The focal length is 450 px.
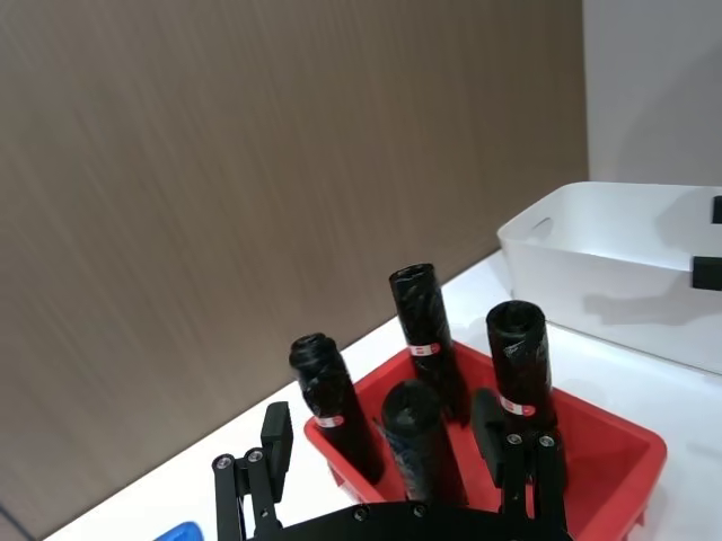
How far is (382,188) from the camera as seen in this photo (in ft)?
2.000

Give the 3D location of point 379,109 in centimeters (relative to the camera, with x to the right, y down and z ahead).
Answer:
(2.2, -20.1, 57.8)

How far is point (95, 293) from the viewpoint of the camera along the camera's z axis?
446mm

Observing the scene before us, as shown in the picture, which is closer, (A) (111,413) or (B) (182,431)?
(A) (111,413)

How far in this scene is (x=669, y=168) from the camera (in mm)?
752

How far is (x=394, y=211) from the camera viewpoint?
2.062ft

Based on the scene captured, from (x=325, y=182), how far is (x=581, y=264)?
12.27 inches

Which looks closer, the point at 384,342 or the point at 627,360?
the point at 627,360

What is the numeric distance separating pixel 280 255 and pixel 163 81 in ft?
0.738

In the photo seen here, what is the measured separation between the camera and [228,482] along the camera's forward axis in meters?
0.160

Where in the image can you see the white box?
(632, 259)

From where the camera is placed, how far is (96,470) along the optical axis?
0.482 metres

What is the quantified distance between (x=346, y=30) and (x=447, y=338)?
0.378 meters

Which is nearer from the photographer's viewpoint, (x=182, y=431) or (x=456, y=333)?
(x=182, y=431)

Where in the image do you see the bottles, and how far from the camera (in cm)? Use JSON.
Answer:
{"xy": [420, 445], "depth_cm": 26.8}

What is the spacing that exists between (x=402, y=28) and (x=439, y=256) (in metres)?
0.327

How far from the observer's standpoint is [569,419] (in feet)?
1.210

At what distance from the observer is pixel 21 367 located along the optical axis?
1.391 feet

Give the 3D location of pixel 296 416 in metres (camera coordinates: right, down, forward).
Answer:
(-0.082, 0.188, 0.545)
